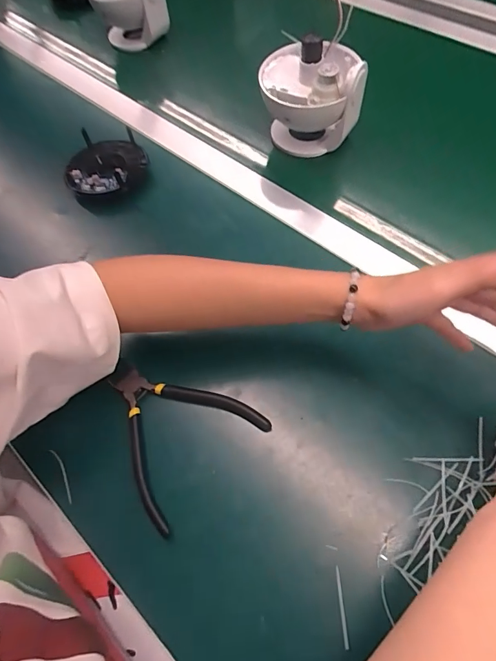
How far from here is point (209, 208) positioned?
0.472 metres

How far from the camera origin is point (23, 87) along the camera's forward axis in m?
0.639

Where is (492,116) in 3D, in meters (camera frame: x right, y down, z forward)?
(0.407, -0.357, 0.654)

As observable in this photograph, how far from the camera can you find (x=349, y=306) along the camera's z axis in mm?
268

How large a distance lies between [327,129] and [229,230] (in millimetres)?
173

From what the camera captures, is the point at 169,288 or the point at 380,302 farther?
the point at 169,288

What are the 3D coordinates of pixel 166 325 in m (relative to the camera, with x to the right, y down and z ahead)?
(-0.066, -0.004, 0.320)

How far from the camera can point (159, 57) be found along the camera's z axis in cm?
66.3

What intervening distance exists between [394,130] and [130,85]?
49.4 cm

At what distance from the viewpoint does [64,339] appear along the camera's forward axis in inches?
10.58

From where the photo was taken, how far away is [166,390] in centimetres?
35.0

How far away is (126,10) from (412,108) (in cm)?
47.0

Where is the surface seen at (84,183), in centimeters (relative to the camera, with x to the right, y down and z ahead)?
(-19.0, -17.2, 45.7)

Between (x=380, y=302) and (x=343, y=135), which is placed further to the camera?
(x=343, y=135)

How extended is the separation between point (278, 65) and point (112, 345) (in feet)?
1.346

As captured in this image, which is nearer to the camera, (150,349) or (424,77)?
(150,349)

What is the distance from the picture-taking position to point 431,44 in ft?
1.959

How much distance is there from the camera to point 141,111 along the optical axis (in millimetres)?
568

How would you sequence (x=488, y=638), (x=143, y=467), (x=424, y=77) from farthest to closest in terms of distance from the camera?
(x=424, y=77) > (x=143, y=467) > (x=488, y=638)

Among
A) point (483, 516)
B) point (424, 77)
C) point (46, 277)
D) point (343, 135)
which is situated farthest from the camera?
point (424, 77)

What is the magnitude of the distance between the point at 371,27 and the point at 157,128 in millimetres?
382

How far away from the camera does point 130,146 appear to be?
49.0 centimetres

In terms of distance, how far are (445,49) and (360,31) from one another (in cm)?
13.4
